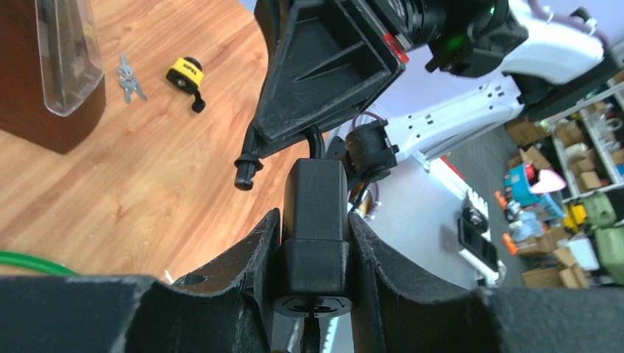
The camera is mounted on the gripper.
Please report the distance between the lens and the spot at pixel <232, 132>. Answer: It's roughly 0.513 metres from the lens.
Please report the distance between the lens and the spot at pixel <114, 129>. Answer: It's roughly 0.401 metres from the lens.
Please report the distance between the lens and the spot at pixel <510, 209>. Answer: It's roughly 3.240 metres from the lens.
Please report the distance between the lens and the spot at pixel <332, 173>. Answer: It's roughly 0.118 metres from the lens.
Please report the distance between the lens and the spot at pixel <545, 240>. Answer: It's roughly 2.962 metres from the lens.
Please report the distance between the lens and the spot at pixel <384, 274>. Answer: It's roughly 0.077 metres from the lens.
